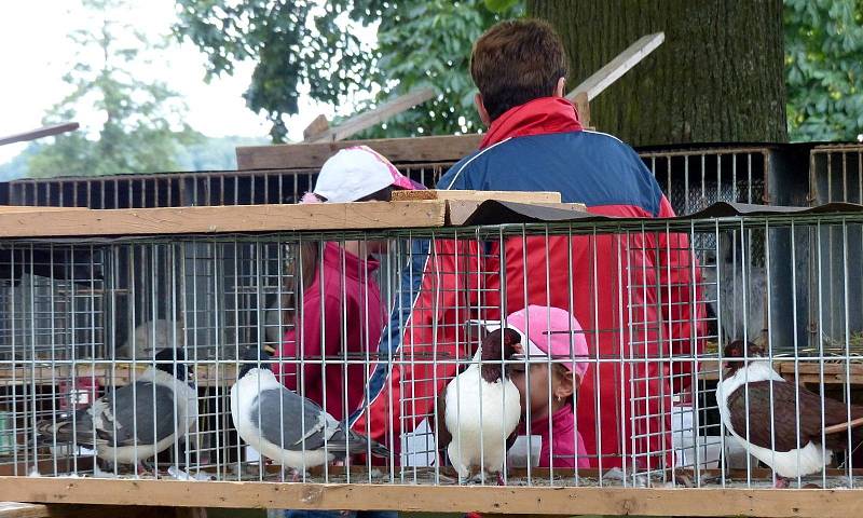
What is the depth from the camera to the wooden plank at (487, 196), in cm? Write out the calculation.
Edges: (392, 194), (560, 198)
Actual size across the view ≈ 38.2 cm
Size in the image = √((560 - 392)² + (198 - 194)²) = 168 px
Focal length ≈ 2660 px
Distance from the camera = focal length · actual size / size in the image = 2660 · 38.2 / 168 = 604.8 cm
